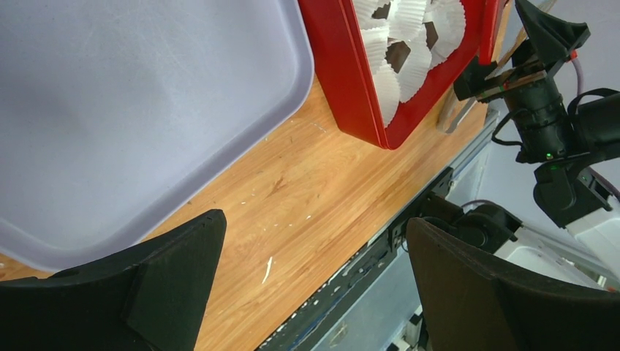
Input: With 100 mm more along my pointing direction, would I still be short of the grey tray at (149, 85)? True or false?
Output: False
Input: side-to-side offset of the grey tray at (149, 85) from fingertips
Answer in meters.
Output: Left 0.098 m
